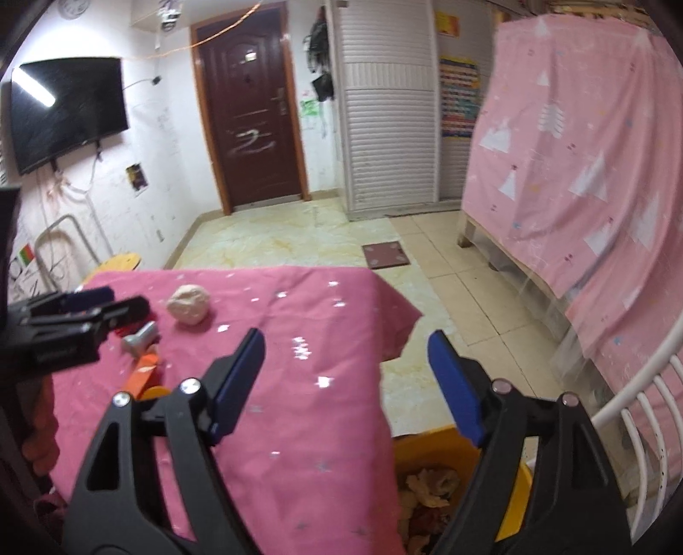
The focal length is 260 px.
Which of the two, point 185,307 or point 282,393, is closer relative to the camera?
point 282,393

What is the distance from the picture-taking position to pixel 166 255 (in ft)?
5.651

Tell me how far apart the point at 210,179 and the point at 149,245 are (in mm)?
1045

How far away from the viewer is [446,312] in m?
1.238

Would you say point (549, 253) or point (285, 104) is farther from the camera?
point (285, 104)

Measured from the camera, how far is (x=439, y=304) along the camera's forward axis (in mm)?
1288

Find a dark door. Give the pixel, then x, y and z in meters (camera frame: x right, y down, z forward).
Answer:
[252, 111], at (-0.861, -1.451, 1.992)

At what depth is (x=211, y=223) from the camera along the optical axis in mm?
2357

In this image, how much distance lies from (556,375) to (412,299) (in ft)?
2.747

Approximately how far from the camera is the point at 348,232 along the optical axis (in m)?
1.954

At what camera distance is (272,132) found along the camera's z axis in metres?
2.137

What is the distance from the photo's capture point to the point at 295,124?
209.2cm

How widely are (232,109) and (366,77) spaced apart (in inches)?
51.22

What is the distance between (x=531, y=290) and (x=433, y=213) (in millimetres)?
1216

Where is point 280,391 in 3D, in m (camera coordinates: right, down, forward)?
(-0.055, 0.102, 0.199)

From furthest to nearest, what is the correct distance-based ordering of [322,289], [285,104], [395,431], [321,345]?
[285,104] → [395,431] → [322,289] → [321,345]

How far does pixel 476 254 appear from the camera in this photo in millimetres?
1605

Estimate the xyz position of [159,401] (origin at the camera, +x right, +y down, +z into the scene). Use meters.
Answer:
(-0.061, 0.043, 0.062)

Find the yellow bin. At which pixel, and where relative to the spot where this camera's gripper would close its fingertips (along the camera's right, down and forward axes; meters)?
(427, 446), offset (0.103, 0.192, 0.142)

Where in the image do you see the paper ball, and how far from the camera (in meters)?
(188, 303), 0.256 meters

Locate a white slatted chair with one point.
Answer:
(648, 376)
